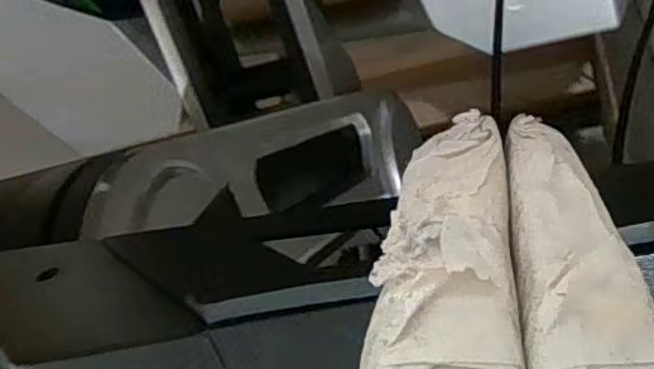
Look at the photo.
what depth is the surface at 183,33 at Somewhere near 612 mm.
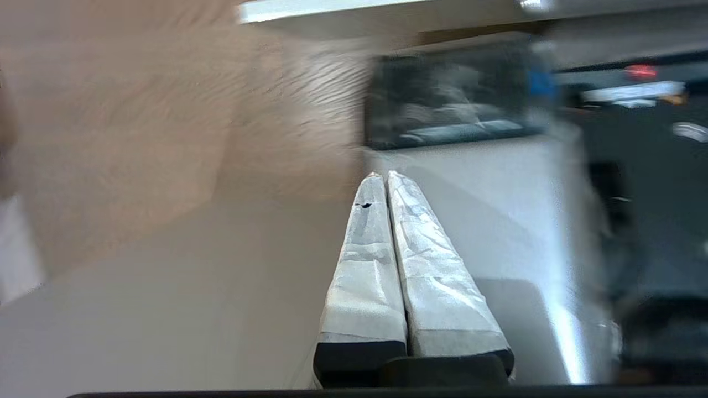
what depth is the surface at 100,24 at Somewhere near 891 mm.
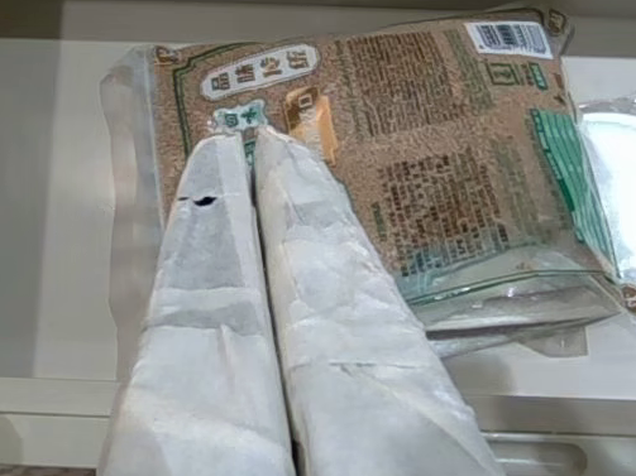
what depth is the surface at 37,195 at Somewhere near 523 mm.
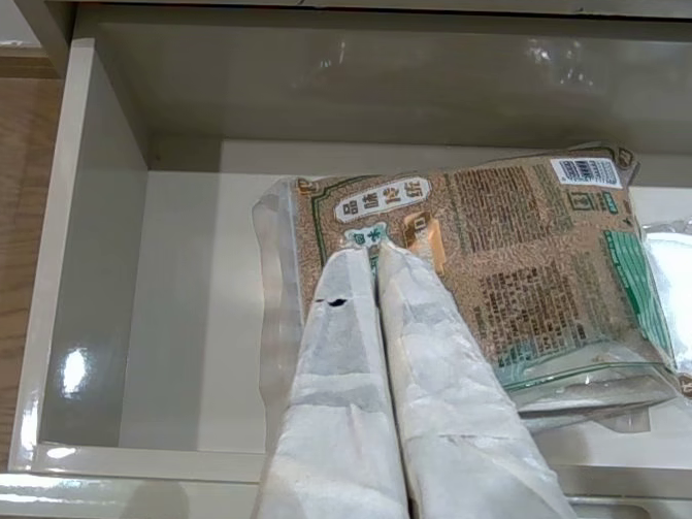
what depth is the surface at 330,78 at Somewhere near 484 mm.
